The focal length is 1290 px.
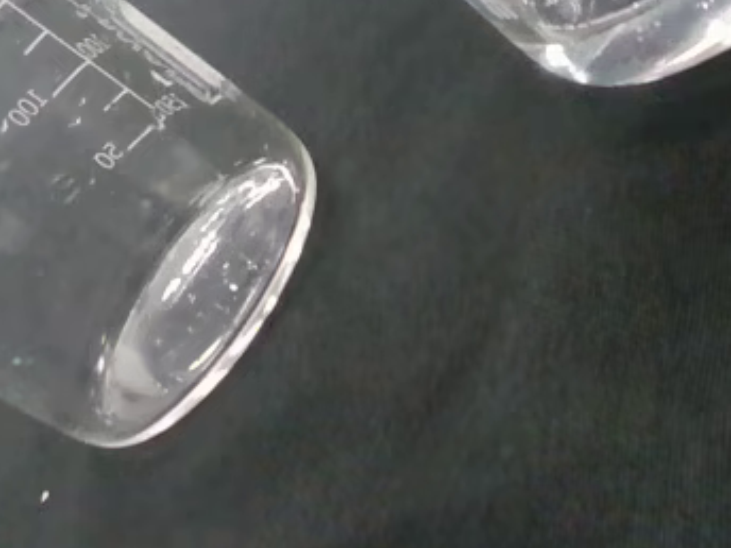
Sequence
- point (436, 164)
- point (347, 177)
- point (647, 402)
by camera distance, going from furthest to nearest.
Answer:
point (347, 177)
point (436, 164)
point (647, 402)

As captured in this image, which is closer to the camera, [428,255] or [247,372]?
[428,255]

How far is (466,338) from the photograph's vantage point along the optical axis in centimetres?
15.5

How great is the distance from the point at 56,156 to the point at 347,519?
72mm

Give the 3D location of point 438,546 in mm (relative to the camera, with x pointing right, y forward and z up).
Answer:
(8, 137, -29)

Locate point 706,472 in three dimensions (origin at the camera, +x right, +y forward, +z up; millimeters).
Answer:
(30, 115, -18)

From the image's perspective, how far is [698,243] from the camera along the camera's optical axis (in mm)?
133

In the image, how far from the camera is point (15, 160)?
187mm

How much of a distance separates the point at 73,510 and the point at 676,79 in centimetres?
12.2

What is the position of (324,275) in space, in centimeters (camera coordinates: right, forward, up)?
(-0.6, 19.4, 0.0)

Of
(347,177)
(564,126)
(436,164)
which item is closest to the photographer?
(564,126)

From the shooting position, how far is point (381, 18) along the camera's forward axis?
0.235 meters

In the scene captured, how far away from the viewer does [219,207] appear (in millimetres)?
199

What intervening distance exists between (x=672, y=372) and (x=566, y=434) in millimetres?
13

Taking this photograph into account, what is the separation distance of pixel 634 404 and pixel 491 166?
5.5cm

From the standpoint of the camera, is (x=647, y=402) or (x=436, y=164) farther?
(x=436, y=164)

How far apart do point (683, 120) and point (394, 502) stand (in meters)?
0.055

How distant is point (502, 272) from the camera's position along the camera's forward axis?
158 mm

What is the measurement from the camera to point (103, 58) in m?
0.192

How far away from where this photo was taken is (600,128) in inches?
6.27

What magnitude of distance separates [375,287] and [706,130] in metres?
0.055

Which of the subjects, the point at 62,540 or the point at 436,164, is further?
the point at 62,540

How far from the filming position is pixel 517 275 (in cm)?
15.5
